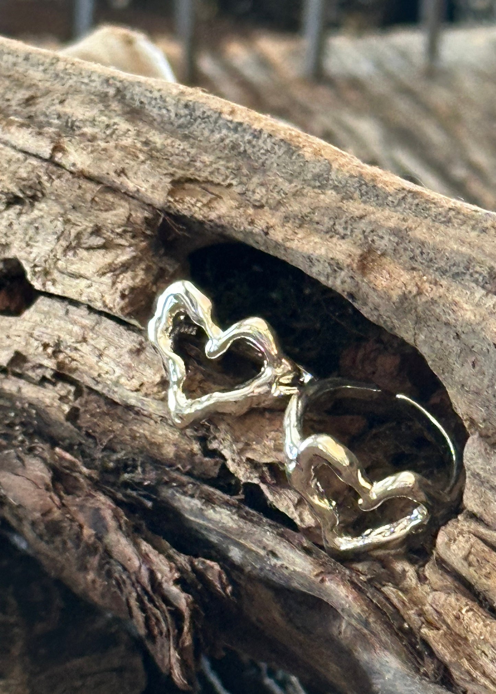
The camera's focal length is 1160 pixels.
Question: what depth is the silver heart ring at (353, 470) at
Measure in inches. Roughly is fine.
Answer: Approximately 5 inches

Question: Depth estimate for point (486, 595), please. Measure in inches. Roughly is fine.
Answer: Approximately 5 inches

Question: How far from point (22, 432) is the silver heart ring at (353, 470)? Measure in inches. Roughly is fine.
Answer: Approximately 2 inches

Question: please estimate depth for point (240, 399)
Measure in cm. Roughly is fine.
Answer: Approximately 13 centimeters

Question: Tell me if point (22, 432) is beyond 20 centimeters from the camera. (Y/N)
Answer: N

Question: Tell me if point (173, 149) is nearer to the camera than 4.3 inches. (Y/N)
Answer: N

